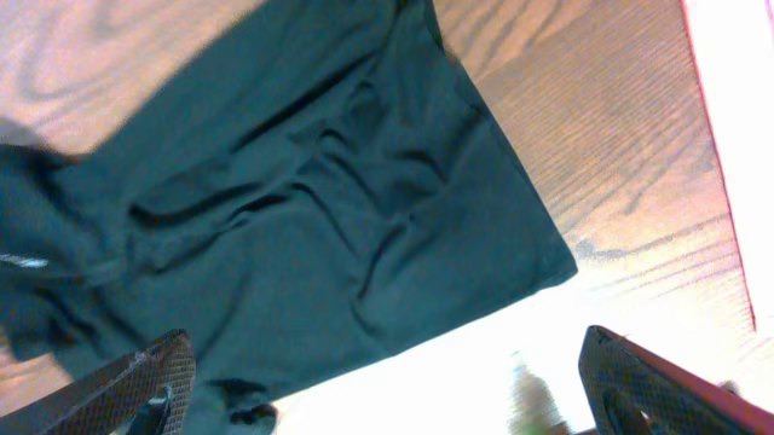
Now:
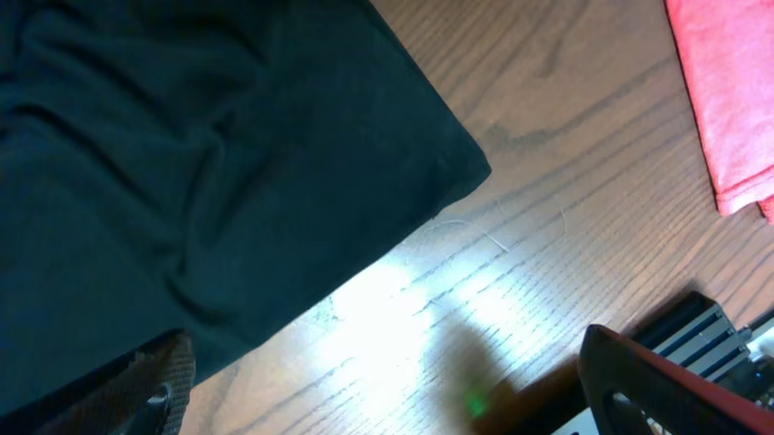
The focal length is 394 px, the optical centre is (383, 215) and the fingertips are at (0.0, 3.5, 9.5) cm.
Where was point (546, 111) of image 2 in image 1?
[623, 237]
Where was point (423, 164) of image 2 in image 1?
[531, 258]
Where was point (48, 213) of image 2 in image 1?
[291, 245]
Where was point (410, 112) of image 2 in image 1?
[528, 223]
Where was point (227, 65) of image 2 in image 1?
[424, 181]
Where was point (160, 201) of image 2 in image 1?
[358, 250]
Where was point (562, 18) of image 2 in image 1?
[645, 180]
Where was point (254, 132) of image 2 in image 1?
[427, 220]
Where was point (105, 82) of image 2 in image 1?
[348, 179]
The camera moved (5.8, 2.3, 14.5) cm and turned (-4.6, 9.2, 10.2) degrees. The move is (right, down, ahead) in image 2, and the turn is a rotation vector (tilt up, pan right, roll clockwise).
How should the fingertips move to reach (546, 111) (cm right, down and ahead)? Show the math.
In image 1: (623, 237)
Lens distortion: small
With the camera's turn undone = (623, 237) rotated by (4.6, -9.2, -10.2) degrees = (542, 171)
Disparity in y = 171 - 111 = 60 px
Pixels from centre = 171 - 215 = -44 px
Depth = (focal length · move down - pixels from centre · move ahead) / disparity = (394 · 2.3 - (-44) · 14.5) / 60 = (906.2 - (-638)) / 60 = 1544.2 / 60 = 25.7 cm
Right of the camera = (x - centre x) · depth / focal length = (546 - 383) · 25.7 / 394 = 10.6 cm
Down from the camera = (y - centre y) · depth / focal length = (111 - 215) · 25.7 / 394 = -6.8 cm
Offset = (right, down, depth) - fingertips = (10.6, -6.8, 25.7) - (0.0, 3.5, 9.5) = (10.6, -10.3, 16.2) cm
Would the fingertips close on that exact spot? no
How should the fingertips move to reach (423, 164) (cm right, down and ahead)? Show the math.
In image 1: (531, 258)
Lens distortion: small
With the camera's turn undone = (531, 258) rotated by (4.6, -9.2, -10.2) degrees = (465, 205)
Disparity in x = 465 - 423 = 42 px
Pixels from centre = 465 - 383 = 82 px
Depth = (focal length · move right - pixels from centre · move ahead) / disparity = (394 · 5.8 - 82 · 14.5) / 42 = (2285.2 - 1189) / 42 = 1096.2 / 42 = 26.1 cm
Right of the camera = (x - centre x) · depth / focal length = (423 - 383) · 26.1 / 394 = 2.6 cm
Down from the camera = (y - centre y) · depth / focal length = (164 - 215) · 26.1 / 394 = -3.4 cm
Offset = (right, down, depth) - fingertips = (2.6, -3.4, 26.1) - (0.0, 3.5, 9.5) = (2.6, -6.9, 16.6) cm
Would the fingertips close on that exact spot? no
